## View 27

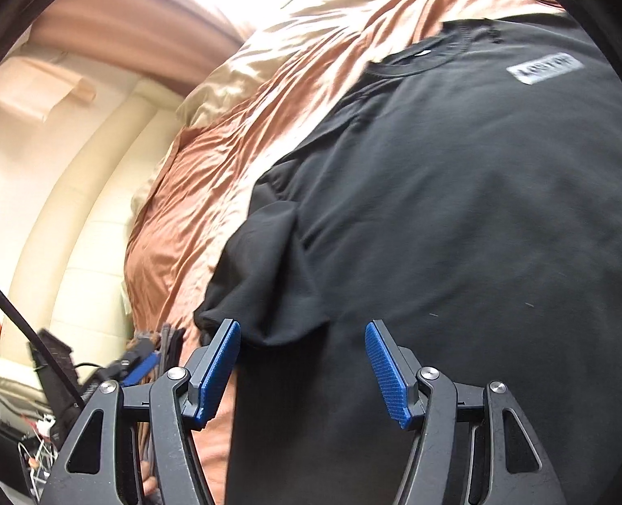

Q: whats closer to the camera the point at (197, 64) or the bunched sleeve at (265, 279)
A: bunched sleeve at (265, 279)
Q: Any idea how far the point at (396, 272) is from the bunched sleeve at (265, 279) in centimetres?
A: 11.0
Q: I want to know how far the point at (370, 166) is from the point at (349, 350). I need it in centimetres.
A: 17.1
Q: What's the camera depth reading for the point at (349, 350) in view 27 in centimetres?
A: 16.6
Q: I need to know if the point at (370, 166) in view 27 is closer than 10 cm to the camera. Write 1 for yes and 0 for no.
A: 0
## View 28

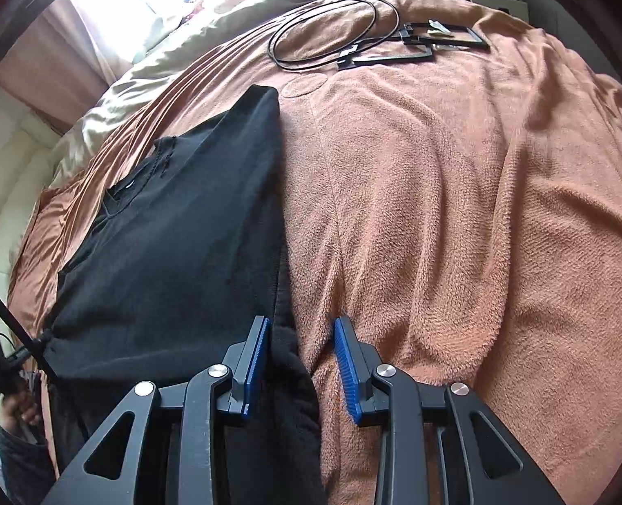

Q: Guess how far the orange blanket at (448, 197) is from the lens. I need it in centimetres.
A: 13.2
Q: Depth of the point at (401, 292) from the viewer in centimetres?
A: 12.3
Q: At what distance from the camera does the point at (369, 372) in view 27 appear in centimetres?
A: 14.9
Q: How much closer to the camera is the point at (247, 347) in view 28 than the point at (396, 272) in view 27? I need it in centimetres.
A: 8.1
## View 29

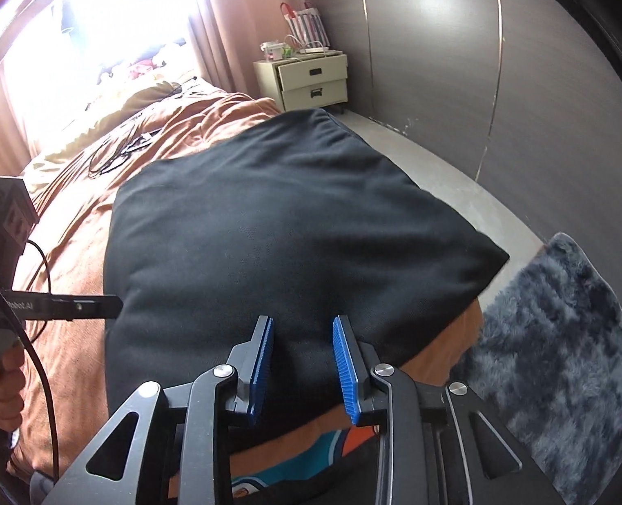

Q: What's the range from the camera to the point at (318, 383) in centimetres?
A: 9.7
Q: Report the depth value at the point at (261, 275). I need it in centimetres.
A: 12.3
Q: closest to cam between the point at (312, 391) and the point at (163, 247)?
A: point at (312, 391)
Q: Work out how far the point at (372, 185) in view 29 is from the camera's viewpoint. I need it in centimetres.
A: 16.2
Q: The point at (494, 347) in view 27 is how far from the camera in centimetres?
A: 10.1
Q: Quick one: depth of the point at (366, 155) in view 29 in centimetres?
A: 17.9
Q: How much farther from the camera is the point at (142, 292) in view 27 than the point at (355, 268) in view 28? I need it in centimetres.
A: 44.2
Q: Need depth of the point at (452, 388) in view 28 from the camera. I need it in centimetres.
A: 6.4
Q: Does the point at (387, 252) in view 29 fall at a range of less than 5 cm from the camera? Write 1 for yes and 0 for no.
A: 0
